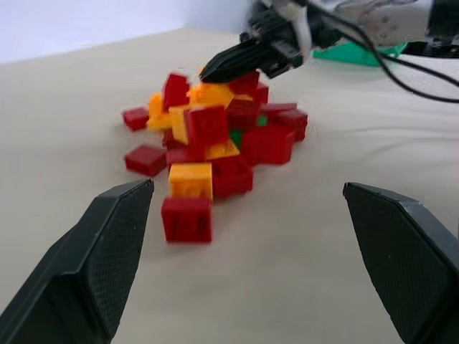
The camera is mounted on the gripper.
Measured across, the block @ (187, 216) comes to 30 millimeters.
The depth at the block @ (187, 216) is 178 millimeters.
